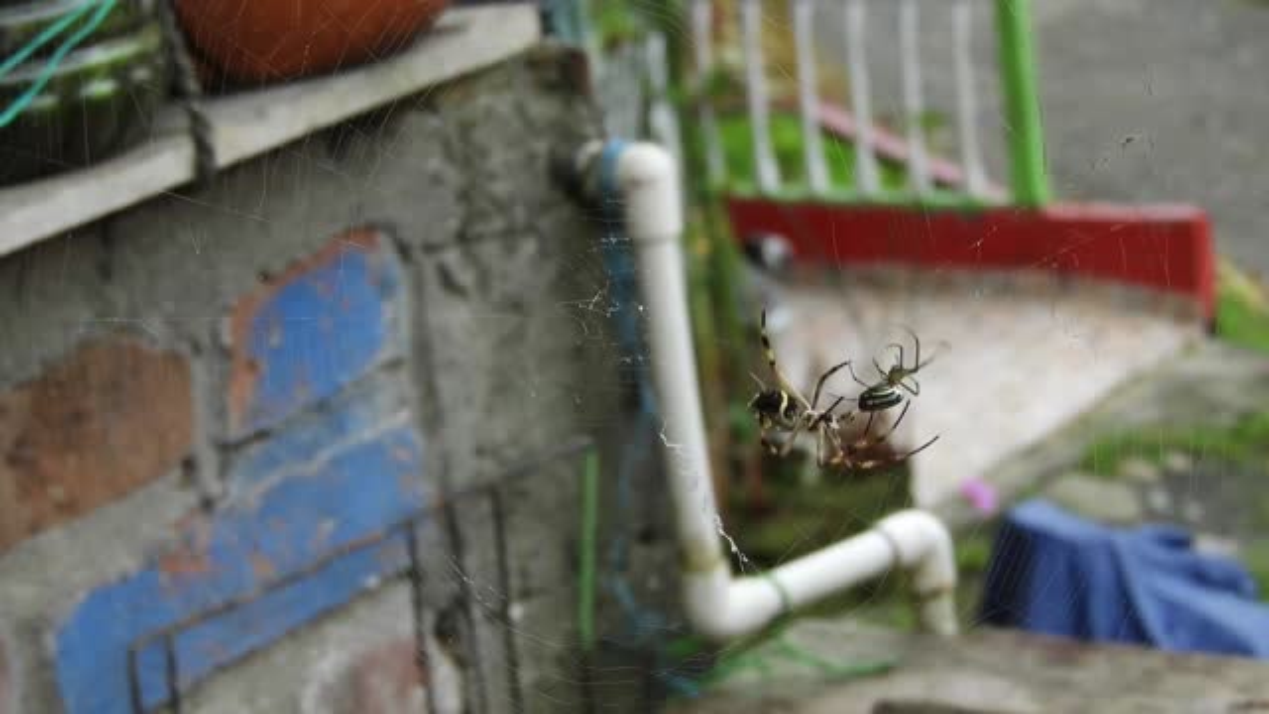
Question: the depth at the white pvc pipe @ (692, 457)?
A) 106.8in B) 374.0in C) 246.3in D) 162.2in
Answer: A)

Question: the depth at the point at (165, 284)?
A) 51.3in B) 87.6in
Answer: B)

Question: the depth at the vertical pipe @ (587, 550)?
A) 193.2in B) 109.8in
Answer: B)

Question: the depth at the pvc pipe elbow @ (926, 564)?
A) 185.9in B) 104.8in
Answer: B)

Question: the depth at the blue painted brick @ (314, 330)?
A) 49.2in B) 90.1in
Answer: B)

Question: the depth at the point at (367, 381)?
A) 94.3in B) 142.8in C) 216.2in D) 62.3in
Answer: A)

